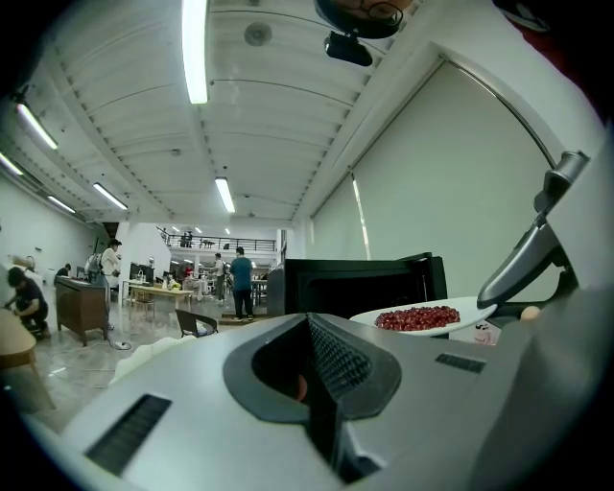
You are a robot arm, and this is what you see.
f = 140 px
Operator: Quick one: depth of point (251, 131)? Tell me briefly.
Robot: Maybe 5.5 ft.
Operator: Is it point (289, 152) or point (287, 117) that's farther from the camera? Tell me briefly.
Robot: Point (289, 152) is the more distant one.
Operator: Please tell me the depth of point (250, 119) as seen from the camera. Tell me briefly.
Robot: The depth is 4.9 ft.
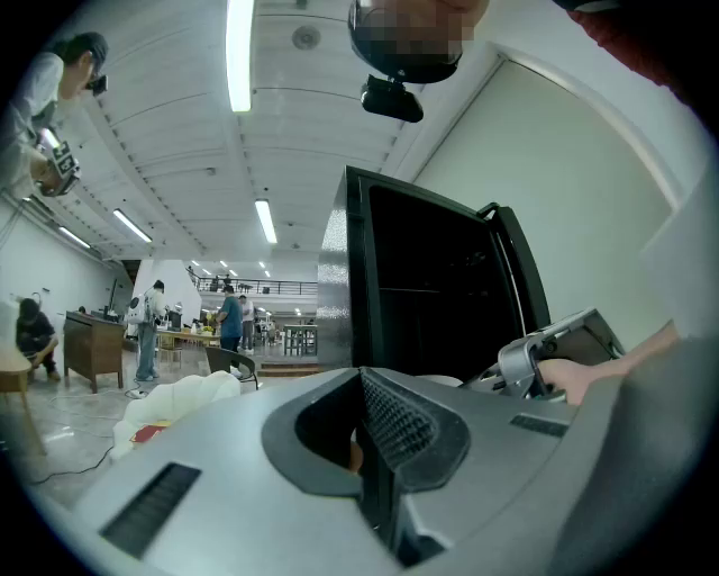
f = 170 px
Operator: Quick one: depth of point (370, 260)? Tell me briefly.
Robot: Maybe 0.6 ft.
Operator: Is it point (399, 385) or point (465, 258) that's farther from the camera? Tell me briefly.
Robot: Point (465, 258) is the more distant one.
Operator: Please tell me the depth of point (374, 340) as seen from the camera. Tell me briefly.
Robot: The depth is 0.5 ft.
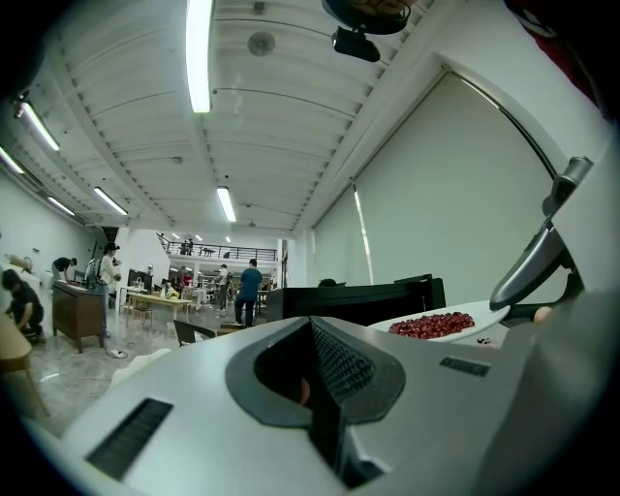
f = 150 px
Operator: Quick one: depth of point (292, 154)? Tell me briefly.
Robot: Maybe 6.5 ft.
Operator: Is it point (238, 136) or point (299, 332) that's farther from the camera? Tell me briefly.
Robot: Point (238, 136) is the more distant one.
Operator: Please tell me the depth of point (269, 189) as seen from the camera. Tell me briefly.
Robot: The depth is 8.8 ft.
